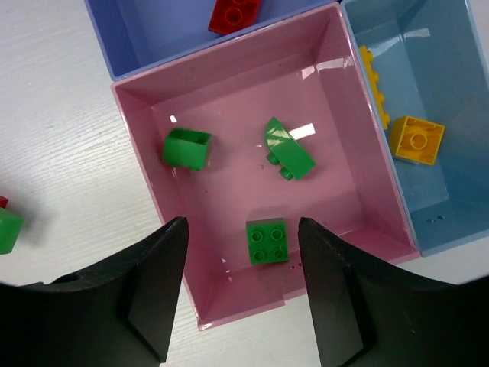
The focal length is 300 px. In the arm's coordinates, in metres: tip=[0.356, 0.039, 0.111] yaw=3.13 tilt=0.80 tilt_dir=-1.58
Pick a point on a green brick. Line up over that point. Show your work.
Green brick: pixel (267, 235)
Spot straight below the gripper: (244, 199)
Offset right in the image: about 0.018 m
Offset up in the image: about -0.026 m
Image right, in the arm's axes = (cos(yaw), sin(yaw)) = (cos(3.13), sin(3.13)) = (-1.000, 0.012)
Image up, in the arm's axes = (-sin(yaw), cos(yaw)) = (-0.012, -1.000)
Move = offset right * image right + offset up * image up = 0.018 * (-1.000, 0.012) + (-0.026) * (-0.012, -1.000) = (-0.018, 0.026) m
Goal = tip + move = (0.356, 0.039) + (-0.018, 0.026) = (0.338, 0.065) m
Distance to move = sqrt((-0.018)^2 + 0.026^2) = 0.032 m
Already lined up (within 0.02 m)? 0.032 >= 0.02, so no
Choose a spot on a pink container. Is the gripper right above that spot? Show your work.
Pink container: pixel (293, 70)
Spot straight below the gripper: (244, 199)
Offset right in the image: about 0.041 m
Offset up in the image: about 0.107 m
Image right, in the arm's axes = (cos(yaw), sin(yaw)) = (cos(3.13), sin(3.13)) = (-1.000, 0.012)
Image up, in the arm's axes = (-sin(yaw), cos(yaw)) = (-0.012, -1.000)
Move = offset right * image right + offset up * image up = 0.041 * (-1.000, 0.012) + 0.107 * (-0.012, -1.000) = (-0.042, -0.107) m
Goal = tip + move = (0.356, 0.039) + (-0.042, -0.107) = (0.314, -0.068) m
Distance to move = sqrt((-0.042)^2 + (-0.107)^2) = 0.115 m
Lined up (within 0.02 m)? 0.115 >= 0.02, so no
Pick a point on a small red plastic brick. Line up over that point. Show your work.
Small red plastic brick: pixel (233, 15)
Spot straight below the gripper: (244, 199)
Offset right in the image: about -0.007 m
Offset up in the image: about 0.144 m
Image right, in the arm's axes = (cos(yaw), sin(yaw)) = (cos(3.13), sin(3.13)) = (-1.000, 0.012)
Image up, in the arm's axes = (-sin(yaw), cos(yaw)) = (-0.012, -1.000)
Move = offset right * image right + offset up * image up = -0.007 * (-1.000, 0.012) + 0.144 * (-0.012, -1.000) = (0.005, -0.144) m
Goal = tip + move = (0.356, 0.039) + (0.005, -0.144) = (0.361, -0.105) m
Distance to move = sqrt(0.005^2 + (-0.144)^2) = 0.144 m
Already lined up (within 0.02 m)? 0.144 >= 0.02, so no
